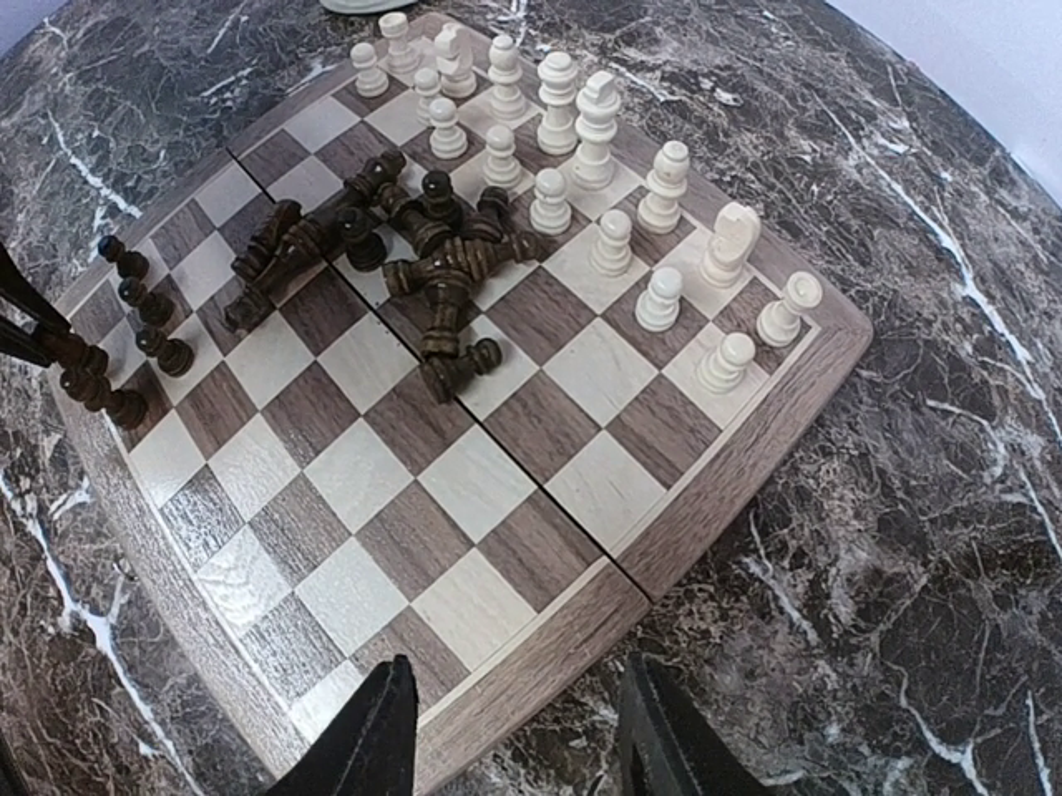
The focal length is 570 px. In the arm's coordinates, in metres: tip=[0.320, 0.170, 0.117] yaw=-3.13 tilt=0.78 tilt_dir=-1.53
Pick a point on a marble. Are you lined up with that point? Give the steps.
Marble: pixel (865, 637)
Going straight down, the gripper lands at: (525, 644)
Offset right in the image: about 0.136 m
Offset up in the image: about -0.013 m
Image right, in the arm's axes = (cos(yaw), sin(yaw)) = (cos(-3.13), sin(-3.13)) = (-1.000, -0.012)
Image up, in the arm's axes = (-sin(yaw), cos(yaw)) = (0.012, -1.000)
Move = offset right * image right + offset up * image up = 0.136 * (-1.000, -0.012) + (-0.013) * (0.012, -1.000) = (-0.136, 0.011) m
Target = tip + move = (0.320, 0.170) + (-0.136, 0.011) = (0.184, 0.181) m
Length of the move = sqrt((-0.136)^2 + 0.011^2) = 0.136 m
Lined up (within 0.02 m)? 0.136 >= 0.02, so no
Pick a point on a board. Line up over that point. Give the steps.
Board: pixel (334, 523)
Going straight down, the gripper lands at: (525, 644)
Offset right in the image: about -0.067 m
Offset up in the image: about 0.039 m
Image right, in the arm's axes = (cos(yaw), sin(yaw)) = (cos(-3.13), sin(-3.13)) = (-1.000, -0.012)
Image up, in the arm's axes = (-sin(yaw), cos(yaw)) = (0.012, -1.000)
Move = offset right * image right + offset up * image up = -0.067 * (-1.000, -0.012) + 0.039 * (0.012, -1.000) = (0.067, -0.038) m
Target = tip + move = (0.320, 0.170) + (0.067, -0.038) = (0.387, 0.132) m
Length of the move = sqrt(0.067^2 + (-0.038)^2) = 0.077 m
Lined up before the move (within 0.02 m)? 0.077 >= 0.02, so no
